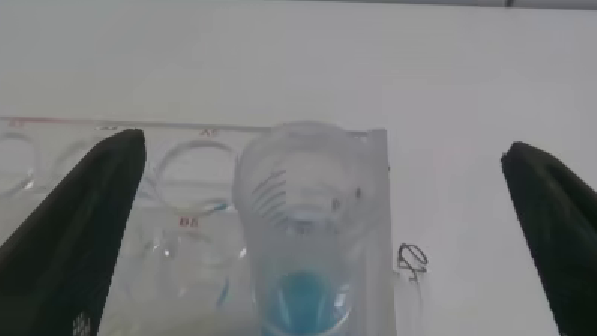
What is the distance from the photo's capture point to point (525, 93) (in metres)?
0.28

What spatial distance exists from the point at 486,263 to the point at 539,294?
0.080ft

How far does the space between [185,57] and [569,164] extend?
22.8cm

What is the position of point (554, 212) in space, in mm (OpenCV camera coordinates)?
(51, 9, 99)

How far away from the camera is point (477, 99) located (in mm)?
283

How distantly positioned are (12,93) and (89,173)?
24.3 cm

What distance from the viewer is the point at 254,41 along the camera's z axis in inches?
12.37

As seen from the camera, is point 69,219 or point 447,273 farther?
point 447,273

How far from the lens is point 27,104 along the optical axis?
0.29 meters

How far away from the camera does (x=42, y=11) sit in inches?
13.24

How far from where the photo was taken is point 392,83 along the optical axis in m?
0.29

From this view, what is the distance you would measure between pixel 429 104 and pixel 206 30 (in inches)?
5.96

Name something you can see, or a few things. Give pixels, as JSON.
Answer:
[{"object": "clear rack", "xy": [3, 168]}]

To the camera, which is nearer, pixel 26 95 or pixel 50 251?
pixel 50 251

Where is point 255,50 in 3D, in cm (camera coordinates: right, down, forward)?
(-2.7, -7.5, 30.9)

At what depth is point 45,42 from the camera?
32.1 cm

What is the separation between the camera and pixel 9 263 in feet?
0.26
